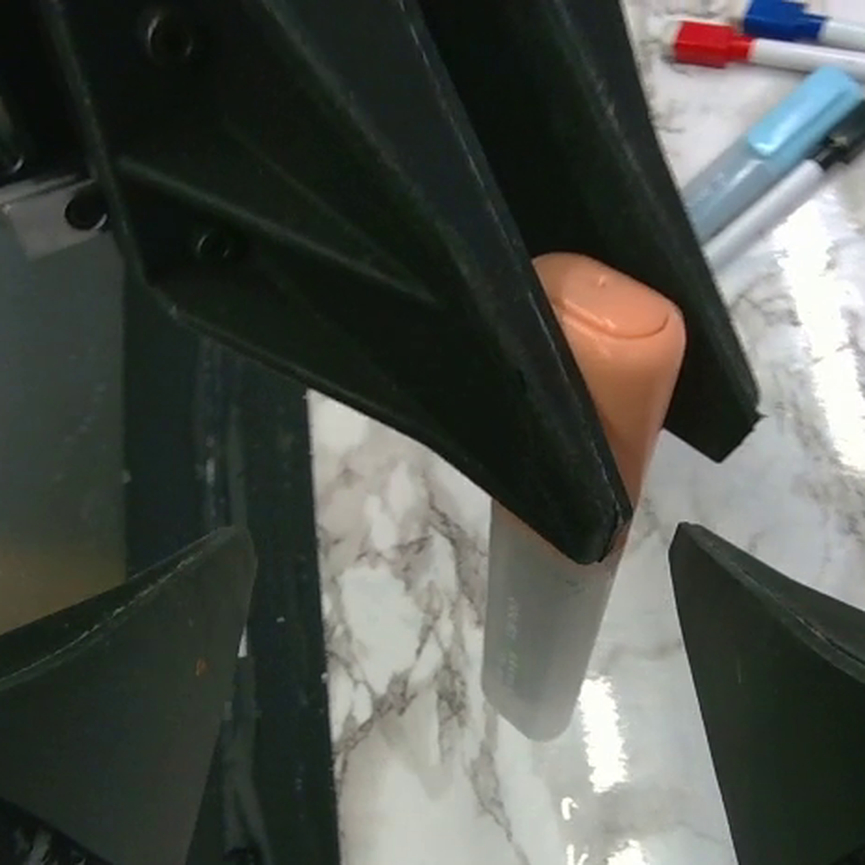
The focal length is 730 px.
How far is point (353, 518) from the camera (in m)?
0.347
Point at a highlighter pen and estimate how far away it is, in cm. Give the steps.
Location: (784, 138)
Endpoints: (750, 130), (787, 171)
Apparent span = sqrt((787 - 750)^2 + (171 - 130)^2) = 55 px
Physical span: about 2.2 cm
Distance = focal length * physical span / apparent span = 730 * 2.2 / 55 = 29.2 cm
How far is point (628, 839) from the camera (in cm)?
27.8
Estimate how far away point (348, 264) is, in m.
0.088
